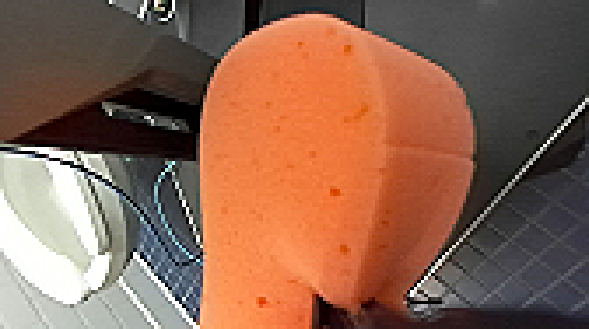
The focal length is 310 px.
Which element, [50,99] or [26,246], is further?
[26,246]

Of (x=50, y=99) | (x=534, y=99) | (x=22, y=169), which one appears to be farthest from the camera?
(x=22, y=169)

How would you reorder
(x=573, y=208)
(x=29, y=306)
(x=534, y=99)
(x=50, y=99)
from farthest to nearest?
(x=29, y=306), (x=573, y=208), (x=534, y=99), (x=50, y=99)

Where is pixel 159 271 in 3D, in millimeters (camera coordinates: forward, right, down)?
(1306, -541, 446)

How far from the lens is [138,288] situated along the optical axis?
1.263 metres

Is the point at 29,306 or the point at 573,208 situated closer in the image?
the point at 573,208

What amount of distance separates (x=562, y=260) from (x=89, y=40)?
78.2 centimetres

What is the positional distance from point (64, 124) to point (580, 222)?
760 millimetres

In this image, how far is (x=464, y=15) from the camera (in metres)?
0.343

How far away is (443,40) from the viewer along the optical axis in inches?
13.94

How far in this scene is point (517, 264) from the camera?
1.991 ft

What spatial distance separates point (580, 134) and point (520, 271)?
16.48 inches

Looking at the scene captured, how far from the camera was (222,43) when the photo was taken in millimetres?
508

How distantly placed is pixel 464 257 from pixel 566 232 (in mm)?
178

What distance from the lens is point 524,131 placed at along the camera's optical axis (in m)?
0.320

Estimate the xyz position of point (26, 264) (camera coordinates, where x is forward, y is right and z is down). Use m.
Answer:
(0.701, -0.599, 0.224)

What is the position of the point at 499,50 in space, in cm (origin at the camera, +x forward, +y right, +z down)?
(32.9, 23.1, -12.6)

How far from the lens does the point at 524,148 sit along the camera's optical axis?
12.64 inches

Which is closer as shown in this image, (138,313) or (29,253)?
(29,253)

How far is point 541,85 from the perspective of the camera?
31.2 centimetres

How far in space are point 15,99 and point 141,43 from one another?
6.9 centimetres

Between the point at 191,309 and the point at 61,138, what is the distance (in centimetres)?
128.8

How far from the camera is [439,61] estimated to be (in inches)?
14.03
